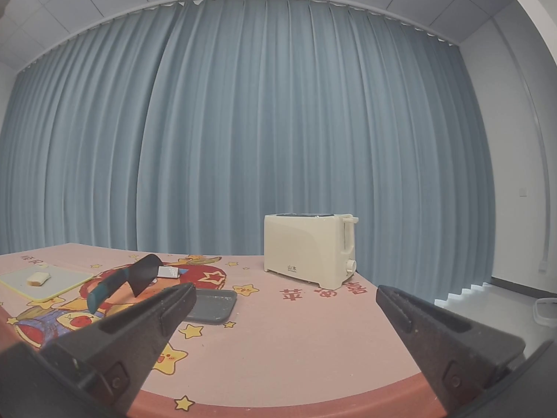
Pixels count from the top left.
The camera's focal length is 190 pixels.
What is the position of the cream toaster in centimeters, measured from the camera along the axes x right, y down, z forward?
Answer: (5.6, 14.9, 41.7)
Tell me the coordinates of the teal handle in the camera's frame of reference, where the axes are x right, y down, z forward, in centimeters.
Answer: (-30.1, 15.7, 26.9)
